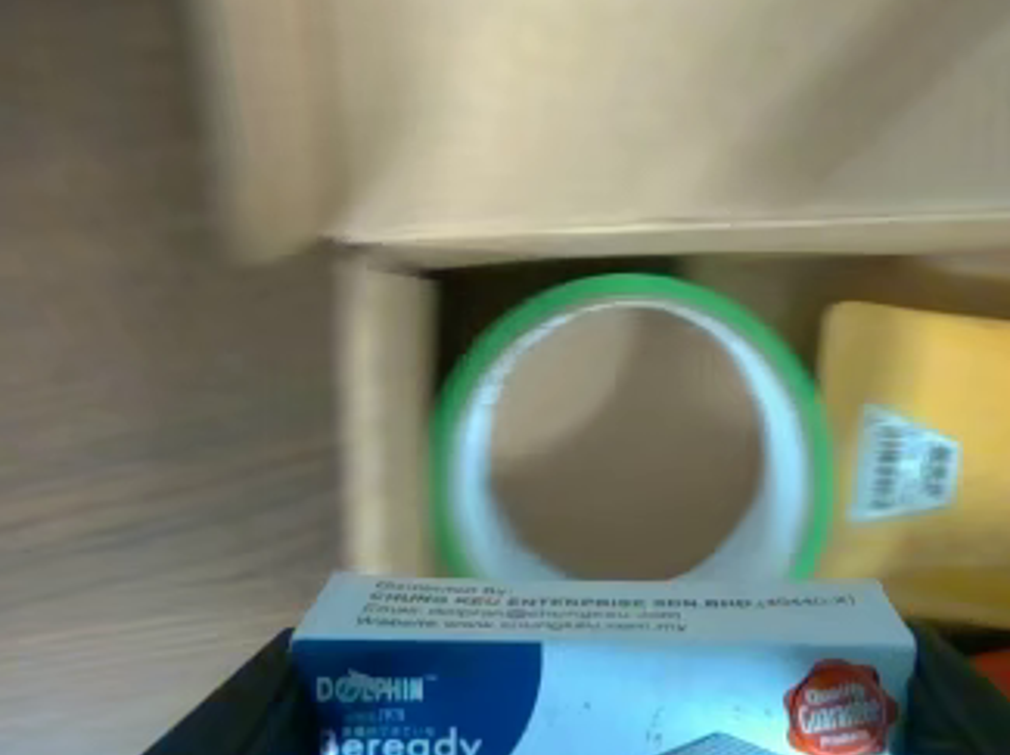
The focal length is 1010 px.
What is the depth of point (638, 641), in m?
0.081
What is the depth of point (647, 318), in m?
0.266
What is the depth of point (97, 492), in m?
0.269
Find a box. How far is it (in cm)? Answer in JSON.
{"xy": [626, 725], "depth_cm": 8.1}
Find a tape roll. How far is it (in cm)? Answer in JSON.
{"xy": [772, 548], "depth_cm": 23.3}
